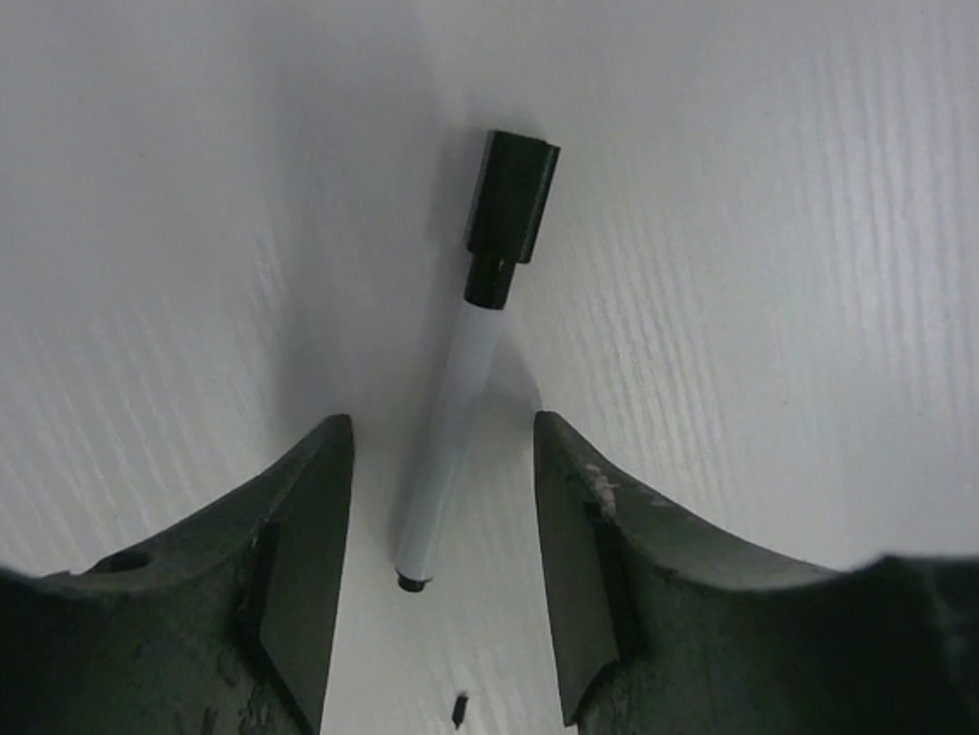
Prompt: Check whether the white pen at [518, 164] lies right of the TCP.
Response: yes

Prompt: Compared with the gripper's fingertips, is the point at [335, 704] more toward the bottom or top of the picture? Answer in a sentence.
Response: The point at [335, 704] is nearer the bottom of the picture than the gripper's fingertips.

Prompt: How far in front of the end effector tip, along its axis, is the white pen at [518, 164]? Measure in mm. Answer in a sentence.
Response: Projected onto the approach axis, the distance from the fingertips to the white pen at [518, 164] comes to 25mm.

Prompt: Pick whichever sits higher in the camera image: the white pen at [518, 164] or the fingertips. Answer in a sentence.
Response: The white pen at [518, 164] is higher in the camera image.

